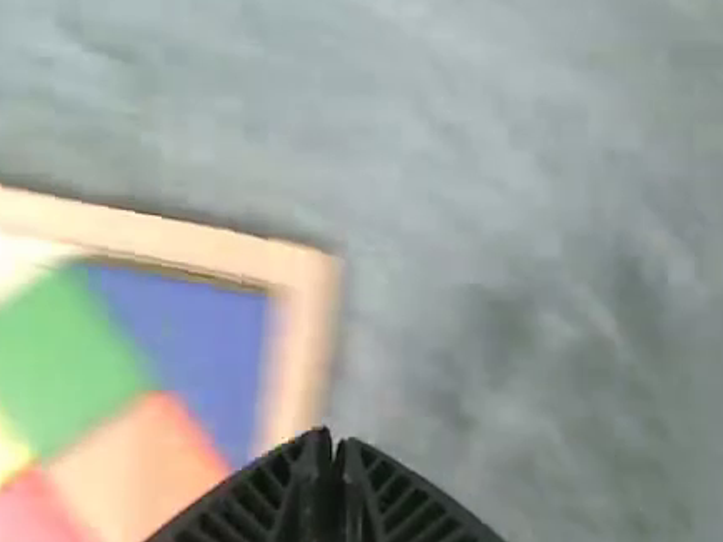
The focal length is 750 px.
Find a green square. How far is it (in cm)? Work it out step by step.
Pixel: (59, 369)
Endpoints: (11, 298), (97, 425)
Size in the image = √((97 - 11)² + (425 - 298)²) = 153 px
Physical size ≈ 3.6 cm
Depth = focal length · physical size / size in the image = 750 · 3.6 / 153 = 17.6 cm
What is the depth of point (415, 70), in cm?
19.3
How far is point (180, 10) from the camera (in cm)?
18.7
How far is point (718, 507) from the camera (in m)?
0.203
